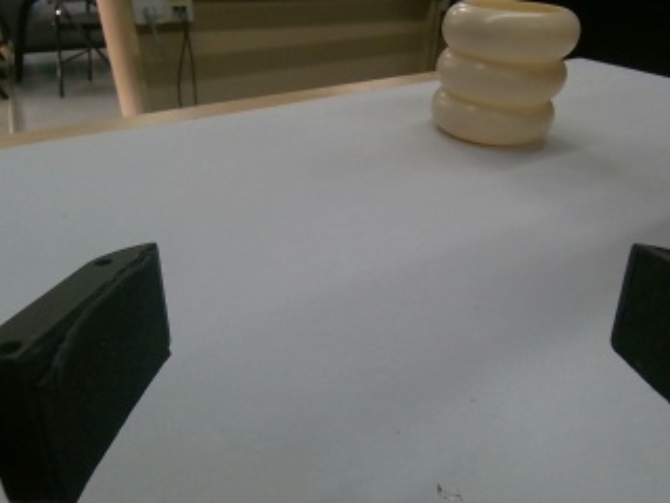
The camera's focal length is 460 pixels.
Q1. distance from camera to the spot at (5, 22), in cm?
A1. 283.9 cm

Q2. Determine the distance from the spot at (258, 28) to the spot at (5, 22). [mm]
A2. 2325 mm

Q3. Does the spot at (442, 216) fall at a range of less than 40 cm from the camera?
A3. yes

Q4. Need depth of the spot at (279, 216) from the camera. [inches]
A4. 10.8 in

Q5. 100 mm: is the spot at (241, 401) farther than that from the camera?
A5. yes

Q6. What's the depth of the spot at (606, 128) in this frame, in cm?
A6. 42.0 cm

